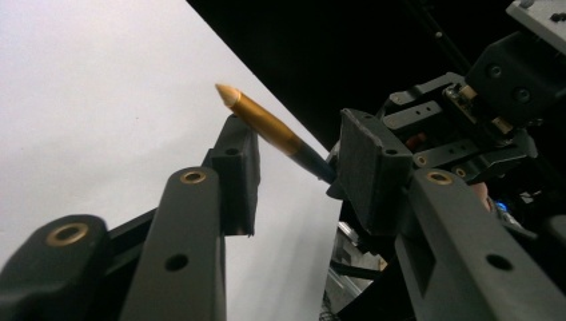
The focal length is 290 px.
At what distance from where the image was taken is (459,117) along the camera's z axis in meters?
0.172

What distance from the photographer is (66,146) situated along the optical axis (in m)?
0.187

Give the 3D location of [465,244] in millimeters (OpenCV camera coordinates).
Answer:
(33, 15, 51)

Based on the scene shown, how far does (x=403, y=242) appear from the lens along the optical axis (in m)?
0.078

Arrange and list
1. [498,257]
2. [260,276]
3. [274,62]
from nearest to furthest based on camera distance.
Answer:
[498,257], [260,276], [274,62]

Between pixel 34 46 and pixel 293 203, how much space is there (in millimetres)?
274

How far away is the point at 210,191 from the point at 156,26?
38.3cm

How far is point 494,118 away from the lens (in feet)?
0.560

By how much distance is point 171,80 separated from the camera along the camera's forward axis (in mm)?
320

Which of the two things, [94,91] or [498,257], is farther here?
[94,91]

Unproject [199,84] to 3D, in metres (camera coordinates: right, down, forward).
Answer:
(-0.102, -0.093, 0.359)

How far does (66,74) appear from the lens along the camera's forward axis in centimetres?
22.3

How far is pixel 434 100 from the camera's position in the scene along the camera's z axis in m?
0.182

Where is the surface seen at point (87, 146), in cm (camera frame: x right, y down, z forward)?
(-13.4, -0.9, 19.9)

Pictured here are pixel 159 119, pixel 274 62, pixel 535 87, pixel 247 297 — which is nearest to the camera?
pixel 535 87

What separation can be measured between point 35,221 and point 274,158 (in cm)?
25.9

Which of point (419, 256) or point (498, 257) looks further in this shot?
point (419, 256)

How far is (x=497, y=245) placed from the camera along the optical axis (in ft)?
0.166

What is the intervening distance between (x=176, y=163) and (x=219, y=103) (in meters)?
0.141

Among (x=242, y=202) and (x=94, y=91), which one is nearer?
(x=242, y=202)

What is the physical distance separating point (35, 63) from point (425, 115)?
0.272m

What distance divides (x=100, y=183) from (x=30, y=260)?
0.160 meters

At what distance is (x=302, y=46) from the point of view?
1020mm
